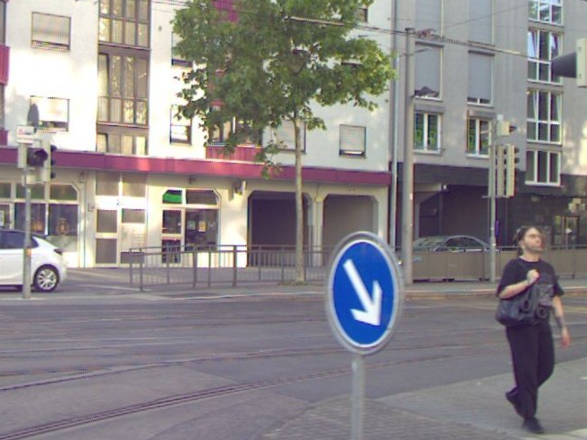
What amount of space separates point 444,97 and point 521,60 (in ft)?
17.8

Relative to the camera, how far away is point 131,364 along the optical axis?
8860mm

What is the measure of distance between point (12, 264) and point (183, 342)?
33.1ft

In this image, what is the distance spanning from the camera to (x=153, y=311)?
13.7 meters

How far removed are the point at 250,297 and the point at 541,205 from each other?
31315mm

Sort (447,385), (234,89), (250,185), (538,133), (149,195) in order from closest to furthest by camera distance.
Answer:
(447,385)
(234,89)
(149,195)
(250,185)
(538,133)

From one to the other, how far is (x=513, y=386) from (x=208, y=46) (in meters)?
17.0

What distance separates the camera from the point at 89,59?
1197 inches

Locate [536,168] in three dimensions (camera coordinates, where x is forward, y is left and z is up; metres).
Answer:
(48.92, -12.34, 2.61)

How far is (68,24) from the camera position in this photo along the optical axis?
29918 mm

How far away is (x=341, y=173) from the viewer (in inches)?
1439

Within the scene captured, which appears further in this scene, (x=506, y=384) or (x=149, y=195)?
(x=149, y=195)

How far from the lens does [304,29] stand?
65.6 ft

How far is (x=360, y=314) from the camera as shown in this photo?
5167mm

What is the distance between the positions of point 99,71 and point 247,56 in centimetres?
1367

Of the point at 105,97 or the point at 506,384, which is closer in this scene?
the point at 506,384

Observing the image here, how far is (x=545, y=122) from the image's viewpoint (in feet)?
160

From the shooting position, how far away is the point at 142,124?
1248 inches

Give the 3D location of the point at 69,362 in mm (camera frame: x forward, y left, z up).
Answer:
(8822, 2300, -1415)

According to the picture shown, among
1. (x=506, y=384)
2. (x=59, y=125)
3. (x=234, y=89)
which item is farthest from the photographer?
(x=59, y=125)

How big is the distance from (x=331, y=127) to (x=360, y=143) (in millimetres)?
1694

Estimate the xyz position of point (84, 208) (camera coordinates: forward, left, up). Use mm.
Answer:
(30371, 7380, 364)

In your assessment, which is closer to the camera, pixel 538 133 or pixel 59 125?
pixel 59 125
